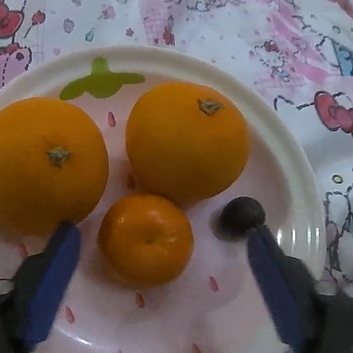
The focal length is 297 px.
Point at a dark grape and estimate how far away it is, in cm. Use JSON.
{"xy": [241, 217], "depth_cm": 15.3}
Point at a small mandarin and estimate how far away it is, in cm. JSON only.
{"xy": [145, 239], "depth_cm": 12.0}
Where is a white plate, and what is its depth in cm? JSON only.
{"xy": [300, 176], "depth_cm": 15.9}
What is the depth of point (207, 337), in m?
0.128
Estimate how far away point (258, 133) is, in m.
0.173
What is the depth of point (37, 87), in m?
0.153
